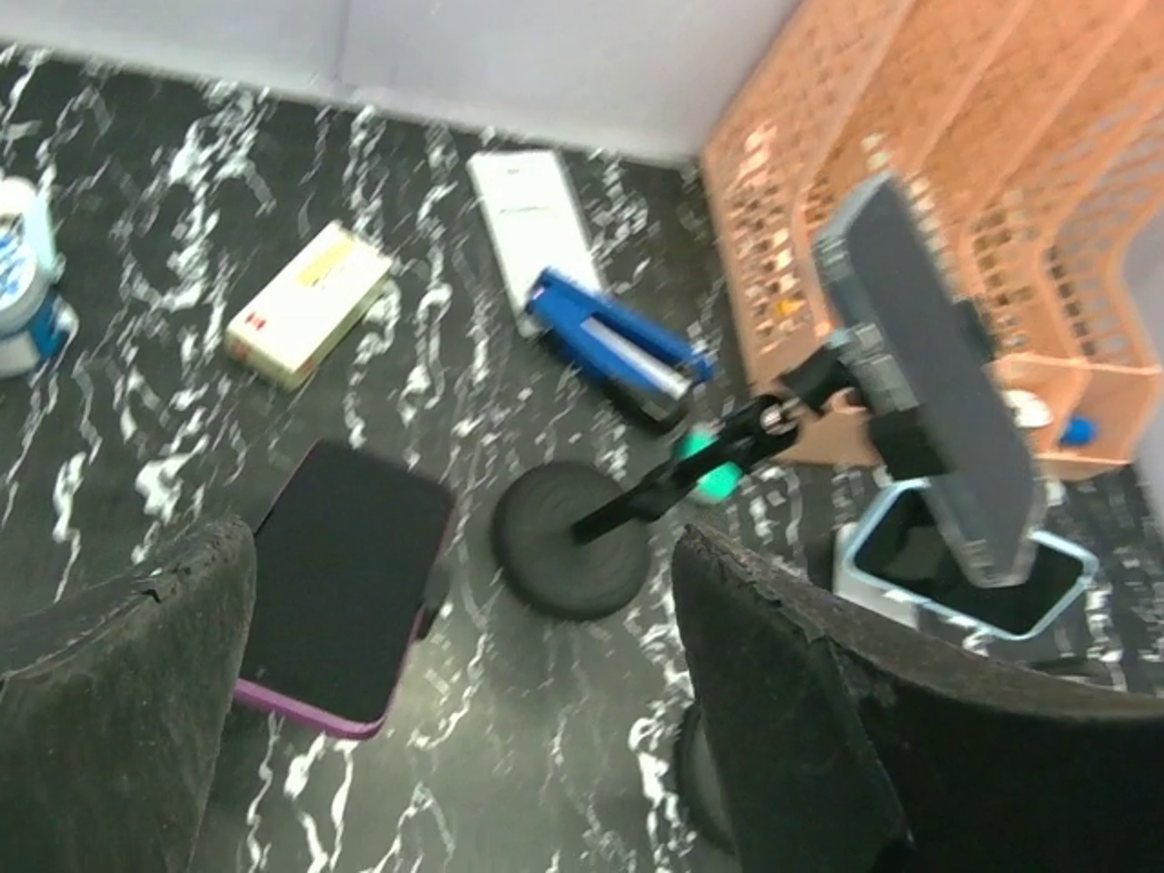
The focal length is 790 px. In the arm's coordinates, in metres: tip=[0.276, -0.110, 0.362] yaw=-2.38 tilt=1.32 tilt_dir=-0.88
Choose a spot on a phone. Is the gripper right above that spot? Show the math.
Phone: pixel (355, 526)
Going straight down, the gripper lands at: (363, 655)
Offset right in the picture ≈ -0.001 m
Offset up in the picture ≈ 0.057 m
Picture right, in the arm's axes = (cos(yaw), sin(yaw)) = (cos(-2.38), sin(-2.38)) = (-0.724, -0.690)
Picture up, in the arm's axes = (-sin(yaw), cos(yaw)) = (0.690, -0.724)
Move = offset right × picture right + offset up × picture up = -0.001 × (-0.724, -0.690) + 0.057 × (0.690, -0.724) = (0.040, -0.041) m
New position = tip + move = (0.276, -0.110) + (0.040, -0.041) = (0.316, -0.151) m
Length of the move = √(0.040² + (-0.041)²) = 0.057 m
Lined up (within 0.02 m)? 0.057 ≥ 0.02, so no
